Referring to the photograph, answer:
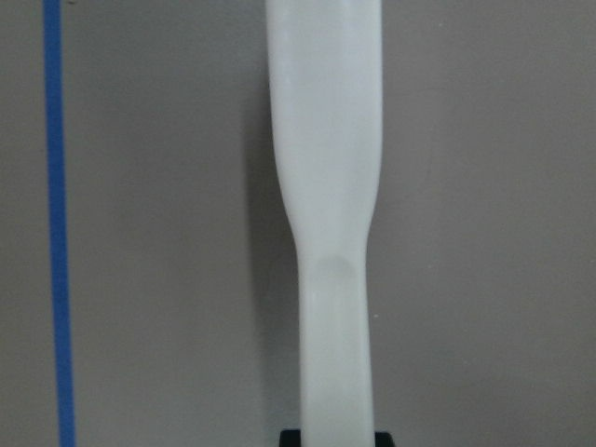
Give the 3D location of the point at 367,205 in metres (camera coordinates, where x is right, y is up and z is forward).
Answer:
(0.020, 0.005, 0.128)

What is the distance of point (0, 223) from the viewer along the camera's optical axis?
25.9 cm

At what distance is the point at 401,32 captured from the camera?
0.889 feet

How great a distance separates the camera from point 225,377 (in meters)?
0.278

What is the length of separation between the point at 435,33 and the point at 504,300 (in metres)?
0.181

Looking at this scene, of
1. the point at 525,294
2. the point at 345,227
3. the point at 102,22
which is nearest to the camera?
the point at 345,227

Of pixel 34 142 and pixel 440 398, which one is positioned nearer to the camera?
pixel 34 142

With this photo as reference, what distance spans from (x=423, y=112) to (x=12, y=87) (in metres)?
0.251

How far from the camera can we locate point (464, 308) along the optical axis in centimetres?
28.8

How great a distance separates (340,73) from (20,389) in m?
0.277

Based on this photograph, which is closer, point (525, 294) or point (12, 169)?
point (12, 169)

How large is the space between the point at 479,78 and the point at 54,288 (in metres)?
0.298

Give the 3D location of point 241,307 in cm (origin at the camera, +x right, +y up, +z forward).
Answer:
(-3.7, -5.5, 27.6)

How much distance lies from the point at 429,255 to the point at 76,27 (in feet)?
0.851

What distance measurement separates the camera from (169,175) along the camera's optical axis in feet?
0.874

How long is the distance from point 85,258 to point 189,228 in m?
0.066

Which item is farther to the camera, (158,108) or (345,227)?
(158,108)

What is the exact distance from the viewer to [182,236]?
0.270 m

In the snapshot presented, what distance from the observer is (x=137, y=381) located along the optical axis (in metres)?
0.273

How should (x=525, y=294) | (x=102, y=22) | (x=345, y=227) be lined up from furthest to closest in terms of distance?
(x=525, y=294) > (x=102, y=22) > (x=345, y=227)

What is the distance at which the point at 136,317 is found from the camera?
271mm

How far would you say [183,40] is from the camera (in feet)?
0.858

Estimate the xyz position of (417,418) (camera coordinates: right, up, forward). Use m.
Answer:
(0.080, -0.133, 0.291)
